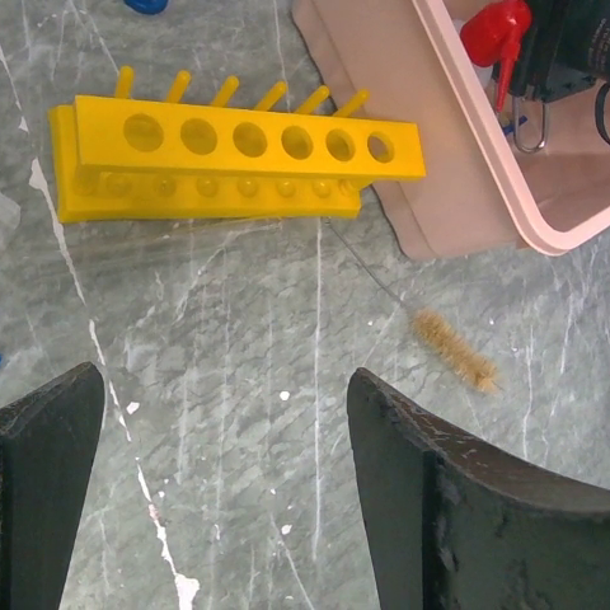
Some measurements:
Q: To line up the gripper with the bristle brush at (454, 351), which way, right or left, should the bristle brush at (454, 351) be moved in the camera's view?
[1] left
[2] right
A: 1
Q: Bucketing x into two bins where bin 0 is the right half, which does the bristle brush at (454, 351) fall in, column 1 or column 0?
[1] column 0
[2] column 1
A: 1
